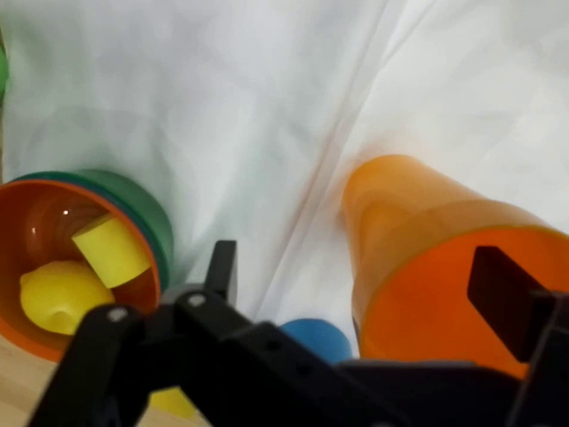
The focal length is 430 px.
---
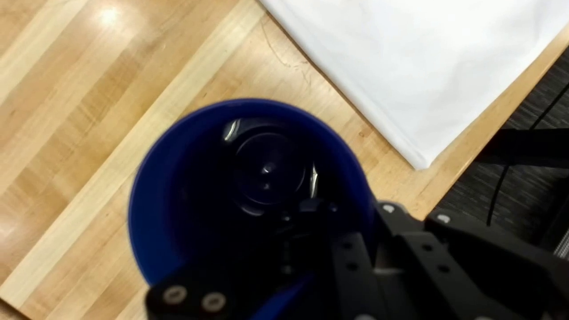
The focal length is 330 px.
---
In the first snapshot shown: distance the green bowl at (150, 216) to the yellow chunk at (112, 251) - 1 inch
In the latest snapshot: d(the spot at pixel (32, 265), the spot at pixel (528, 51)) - 21 inches
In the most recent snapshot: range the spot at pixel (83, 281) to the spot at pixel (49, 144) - 5 inches
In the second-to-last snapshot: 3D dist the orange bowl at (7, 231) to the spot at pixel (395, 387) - 11 inches
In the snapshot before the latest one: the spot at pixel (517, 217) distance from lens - 6 inches
